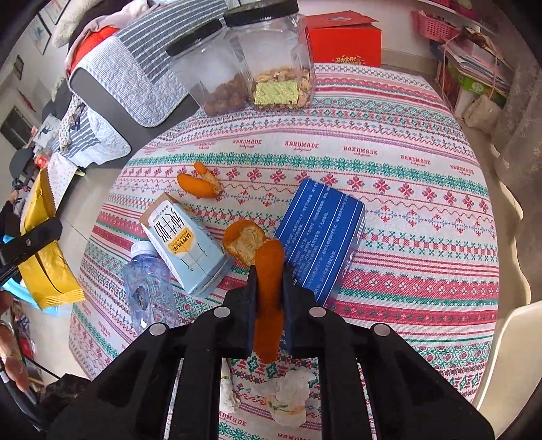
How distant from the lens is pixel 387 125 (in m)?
0.220

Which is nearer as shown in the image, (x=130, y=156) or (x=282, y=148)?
(x=282, y=148)

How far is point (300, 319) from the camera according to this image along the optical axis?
0.076 meters

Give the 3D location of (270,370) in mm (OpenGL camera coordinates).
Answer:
(-1, -128, -147)

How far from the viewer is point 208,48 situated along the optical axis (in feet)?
0.652

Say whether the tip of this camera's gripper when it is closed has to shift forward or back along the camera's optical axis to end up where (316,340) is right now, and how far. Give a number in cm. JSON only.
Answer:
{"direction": "back", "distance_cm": 6.2}

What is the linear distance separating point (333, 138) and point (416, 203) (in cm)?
12.3

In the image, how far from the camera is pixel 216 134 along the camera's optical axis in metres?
0.293

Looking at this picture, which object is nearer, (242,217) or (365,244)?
(365,244)

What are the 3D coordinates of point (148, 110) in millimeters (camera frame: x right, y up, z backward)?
(-321, 291, -419)

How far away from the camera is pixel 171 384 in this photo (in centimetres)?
5.1

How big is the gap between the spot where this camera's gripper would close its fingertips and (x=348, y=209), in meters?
0.076

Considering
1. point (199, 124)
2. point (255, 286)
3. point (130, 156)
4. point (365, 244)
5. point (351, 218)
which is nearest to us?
point (255, 286)

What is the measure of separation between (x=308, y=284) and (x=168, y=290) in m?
0.158

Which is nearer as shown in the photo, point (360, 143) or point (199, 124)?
point (360, 143)

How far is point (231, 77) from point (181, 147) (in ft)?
0.445

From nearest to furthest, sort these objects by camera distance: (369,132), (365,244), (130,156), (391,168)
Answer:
(365,244)
(391,168)
(369,132)
(130,156)

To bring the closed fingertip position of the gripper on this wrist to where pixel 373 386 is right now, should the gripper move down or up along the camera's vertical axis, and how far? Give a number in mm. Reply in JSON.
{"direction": "down", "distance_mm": 18}

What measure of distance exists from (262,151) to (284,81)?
11.5 cm

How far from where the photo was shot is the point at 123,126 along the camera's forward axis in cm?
43.8

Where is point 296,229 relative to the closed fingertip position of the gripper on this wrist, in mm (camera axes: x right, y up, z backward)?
(17, 31, -26)

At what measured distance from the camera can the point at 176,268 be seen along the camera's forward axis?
172mm

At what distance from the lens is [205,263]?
0.172m

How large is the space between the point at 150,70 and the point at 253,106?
0.376 meters

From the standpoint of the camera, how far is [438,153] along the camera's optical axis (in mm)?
188

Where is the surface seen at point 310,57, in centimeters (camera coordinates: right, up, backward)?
(5.4, 22.9, -22.2)

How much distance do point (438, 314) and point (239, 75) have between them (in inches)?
15.04
